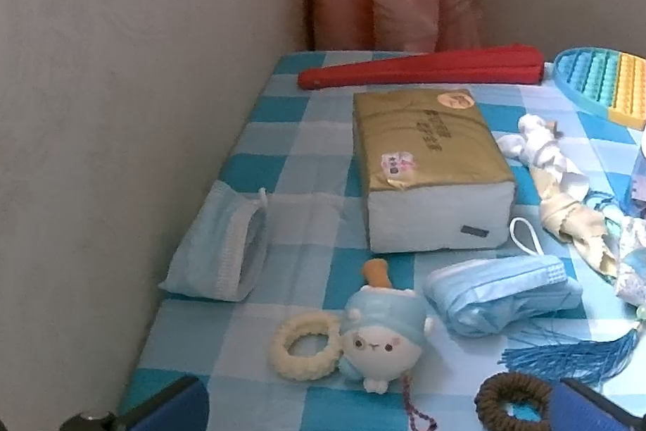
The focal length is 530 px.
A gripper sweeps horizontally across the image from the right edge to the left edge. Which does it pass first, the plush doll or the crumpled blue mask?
the crumpled blue mask

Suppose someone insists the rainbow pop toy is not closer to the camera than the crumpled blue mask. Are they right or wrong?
right

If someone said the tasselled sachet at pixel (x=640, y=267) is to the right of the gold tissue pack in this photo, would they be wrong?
no

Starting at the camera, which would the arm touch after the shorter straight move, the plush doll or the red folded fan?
the plush doll

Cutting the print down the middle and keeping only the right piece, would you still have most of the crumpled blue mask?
yes

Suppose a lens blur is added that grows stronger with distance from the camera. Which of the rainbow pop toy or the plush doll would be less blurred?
the plush doll

